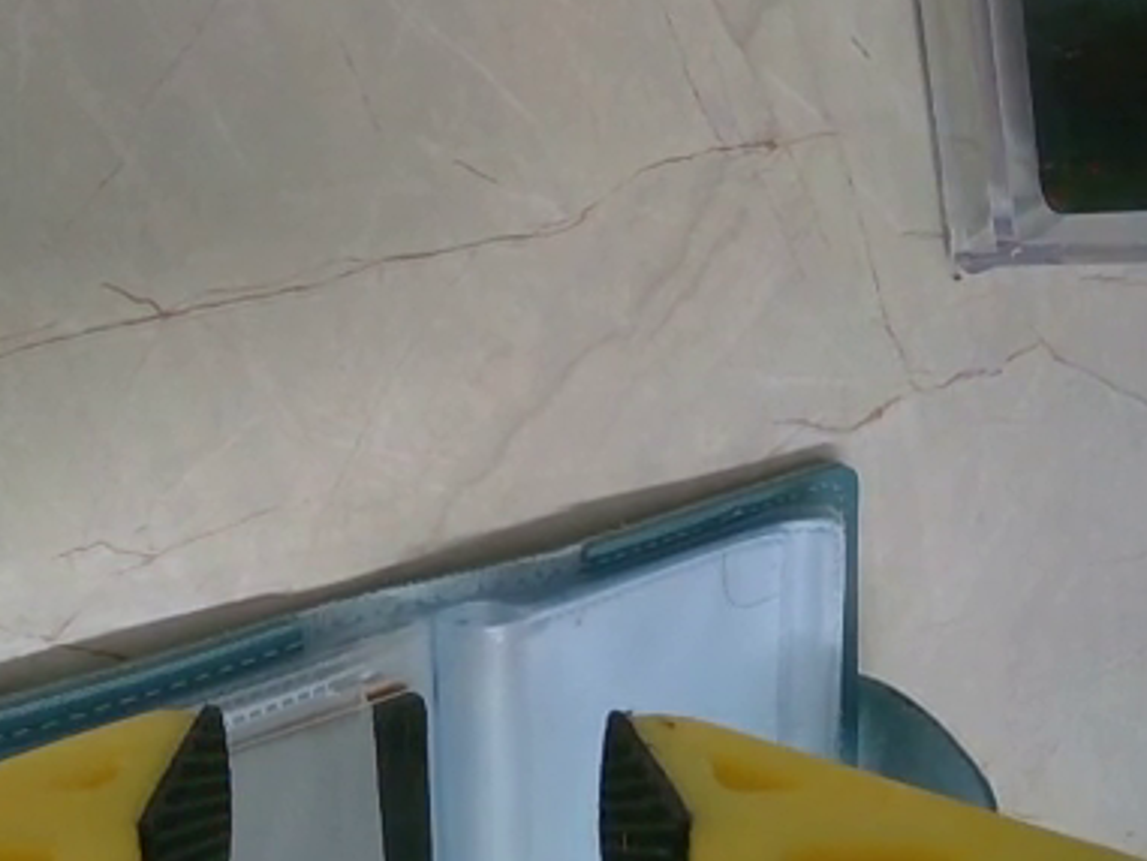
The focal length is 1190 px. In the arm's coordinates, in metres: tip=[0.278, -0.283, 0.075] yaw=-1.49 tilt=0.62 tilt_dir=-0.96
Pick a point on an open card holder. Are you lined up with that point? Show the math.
Open card holder: pixel (666, 627)
Where the gripper would land if lowered straight down: (162, 562)
Error right in the picture ≈ 0.072 m
Error up in the picture ≈ -0.020 m
Picture right, in the arm's axes = (cos(yaw), sin(yaw)) = (cos(-1.49), sin(-1.49)) = (0.081, -0.997)
Picture up, in the arm's axes = (-sin(yaw), cos(yaw)) = (0.997, 0.081)
Move = error right · picture right + error up · picture up = 0.072 · (0.081, -0.997) + (-0.020) · (0.997, 0.081) = (-0.014, -0.073) m
Target = tip + move = (0.278, -0.283) + (-0.014, -0.073) = (0.264, -0.356) m
Distance to move = √((-0.014)² + (-0.073)²) = 0.074 m
Lined up (within 0.02 m)? 0.074 ≥ 0.02, so no
